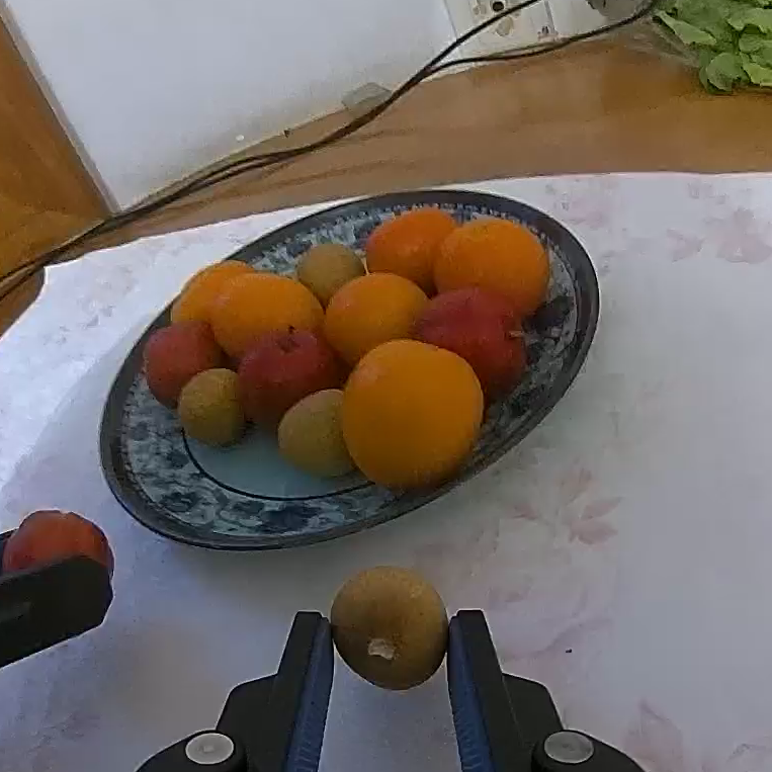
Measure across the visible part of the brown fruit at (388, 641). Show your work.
Real span: about 2.4 cm
Endpoints: (388, 567), (388, 688)
Span in pixels = 688 - 567 = 121 px
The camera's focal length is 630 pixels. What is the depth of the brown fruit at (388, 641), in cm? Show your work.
Distance from the camera = focal length * real span / span in pixels = 630 * 2.4 / 121 = 12.5 cm
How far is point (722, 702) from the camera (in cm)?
11.1
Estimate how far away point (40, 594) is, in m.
0.12
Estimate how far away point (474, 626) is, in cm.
11.2
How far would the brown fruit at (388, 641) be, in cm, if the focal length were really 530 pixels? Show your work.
Distance from the camera = focal length * real span / span in pixels = 530 * 2.4 / 121 = 10.5 cm
